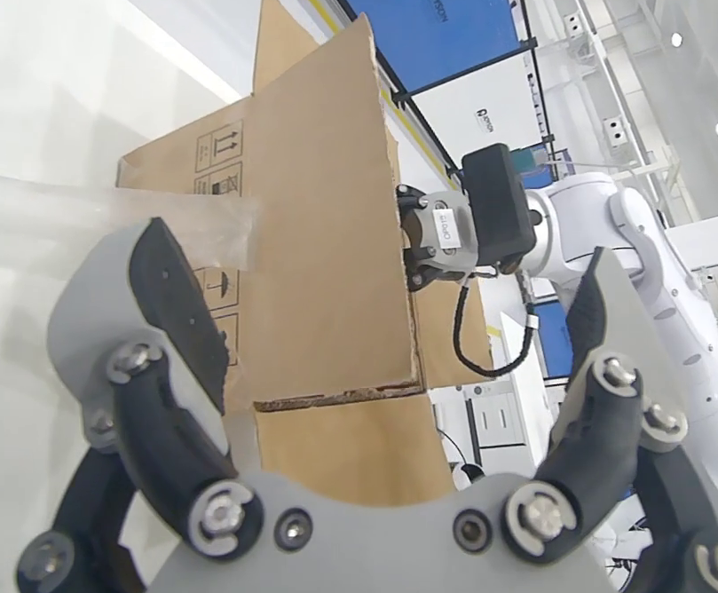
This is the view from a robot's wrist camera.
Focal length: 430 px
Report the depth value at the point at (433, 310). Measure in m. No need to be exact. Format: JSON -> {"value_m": 0.57}
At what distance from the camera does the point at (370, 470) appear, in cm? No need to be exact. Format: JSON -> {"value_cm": 36}
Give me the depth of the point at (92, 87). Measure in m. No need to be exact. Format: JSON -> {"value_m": 0.38}
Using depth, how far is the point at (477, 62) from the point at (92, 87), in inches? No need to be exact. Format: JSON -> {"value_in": 122}
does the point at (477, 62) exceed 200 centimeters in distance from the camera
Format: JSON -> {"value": true}
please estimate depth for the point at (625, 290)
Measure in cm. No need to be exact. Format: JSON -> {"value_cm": 10}
